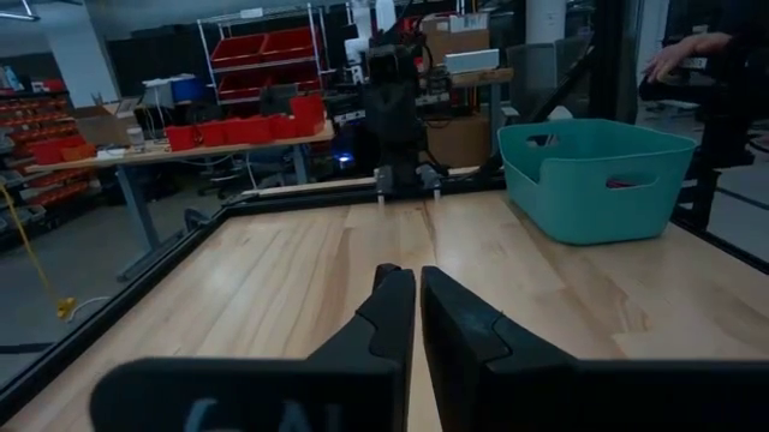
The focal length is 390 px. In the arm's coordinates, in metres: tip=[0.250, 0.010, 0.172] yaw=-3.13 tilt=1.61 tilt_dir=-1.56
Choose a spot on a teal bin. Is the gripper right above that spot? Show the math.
Teal bin: pixel (595, 180)
Going straight down, the gripper lands: below the image
Error right in the image ≈ 0.229 m
Error up in the image ≈ 0.357 m
Image right, in the arm's axes = (cos(yaw), sin(yaw)) = (cos(-3.13), sin(-3.13)) = (-1.000, -0.012)
Image up, in the arm's axes = (-sin(yaw), cos(yaw)) = (0.012, -1.000)
Move = error right × image right + error up × image up = 0.229 × (-1.000, -0.012) + 0.357 × (0.012, -1.000) = (-0.225, -0.360) m
New position = tip + move = (0.250, 0.010) + (-0.225, -0.360) = (0.025, -0.350) m
Length of the move = √((-0.225)² + (-0.360)²) = 0.425 m
Lined up (within 0.02 m)? 0.425 ≥ 0.02, so no
